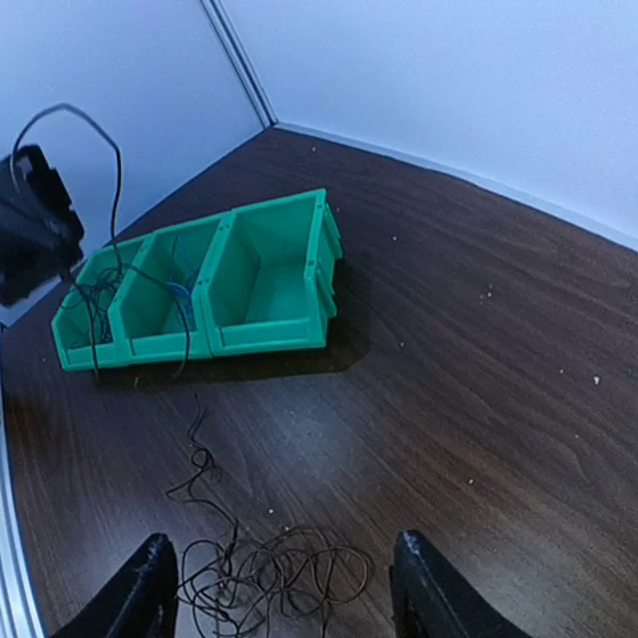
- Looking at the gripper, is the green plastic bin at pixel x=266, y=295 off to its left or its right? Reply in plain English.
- Relative to my fingers, the green plastic bin at pixel x=266, y=295 is on my left.
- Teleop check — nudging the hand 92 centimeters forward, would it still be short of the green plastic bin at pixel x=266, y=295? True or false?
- False.
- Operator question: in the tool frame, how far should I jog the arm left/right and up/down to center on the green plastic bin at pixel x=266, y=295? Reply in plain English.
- The alignment correction needed for the green plastic bin at pixel x=266, y=295 in the tool frame is 1.6 centimeters left and 10.2 centimeters down.
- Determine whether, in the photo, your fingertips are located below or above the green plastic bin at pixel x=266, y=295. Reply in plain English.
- In the photo, the fingertips are below the green plastic bin at pixel x=266, y=295.
